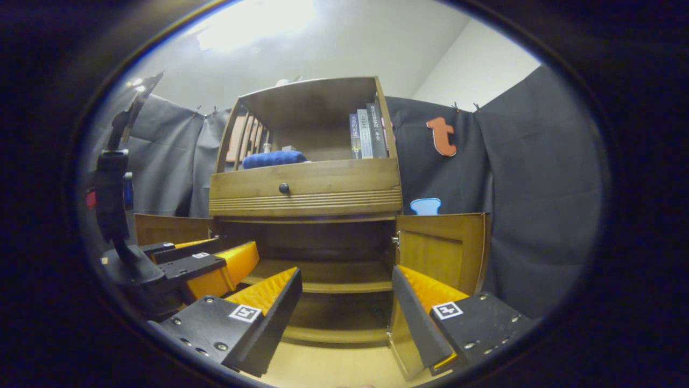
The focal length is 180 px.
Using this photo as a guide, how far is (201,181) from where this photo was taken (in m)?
0.659

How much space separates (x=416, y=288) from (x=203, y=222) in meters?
0.520

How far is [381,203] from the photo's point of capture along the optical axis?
384 millimetres

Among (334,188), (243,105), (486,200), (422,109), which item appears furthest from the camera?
(422,109)

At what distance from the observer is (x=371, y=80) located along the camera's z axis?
0.521 m

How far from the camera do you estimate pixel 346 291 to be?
40.4cm

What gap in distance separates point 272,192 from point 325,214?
15.1 centimetres

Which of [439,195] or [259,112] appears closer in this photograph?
[259,112]

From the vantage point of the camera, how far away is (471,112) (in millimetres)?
869

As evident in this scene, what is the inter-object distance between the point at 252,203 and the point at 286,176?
119 millimetres

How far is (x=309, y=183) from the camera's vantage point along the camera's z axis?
40.3cm

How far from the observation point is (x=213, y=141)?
72.3 cm

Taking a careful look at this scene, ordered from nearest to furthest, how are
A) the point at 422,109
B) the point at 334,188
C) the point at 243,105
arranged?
the point at 334,188, the point at 243,105, the point at 422,109

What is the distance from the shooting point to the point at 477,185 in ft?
2.567

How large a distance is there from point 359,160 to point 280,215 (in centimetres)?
24.4

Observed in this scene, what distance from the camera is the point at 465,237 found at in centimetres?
15.3

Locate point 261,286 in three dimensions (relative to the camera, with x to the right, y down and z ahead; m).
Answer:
(-0.061, 0.074, 0.101)

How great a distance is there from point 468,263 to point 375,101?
0.716m

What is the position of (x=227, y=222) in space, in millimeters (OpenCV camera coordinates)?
(-372, 88, 453)

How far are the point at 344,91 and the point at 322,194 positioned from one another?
52.3cm

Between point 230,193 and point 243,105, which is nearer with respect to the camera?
point 230,193

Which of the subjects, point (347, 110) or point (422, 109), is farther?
point (422, 109)

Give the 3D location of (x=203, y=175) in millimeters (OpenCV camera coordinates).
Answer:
(-740, -133, 669)
